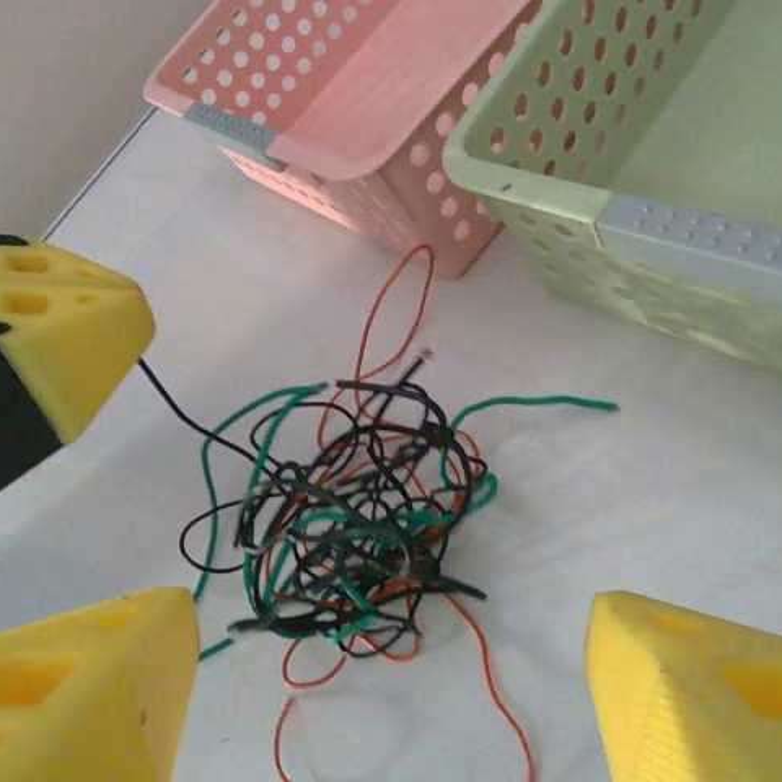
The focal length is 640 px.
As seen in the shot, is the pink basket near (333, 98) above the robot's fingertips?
yes

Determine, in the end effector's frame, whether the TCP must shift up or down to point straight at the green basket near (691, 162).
up

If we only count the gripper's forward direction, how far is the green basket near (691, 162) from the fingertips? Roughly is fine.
about 201 mm

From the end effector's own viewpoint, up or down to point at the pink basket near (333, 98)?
up

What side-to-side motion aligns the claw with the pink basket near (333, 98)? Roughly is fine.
left by 36 mm

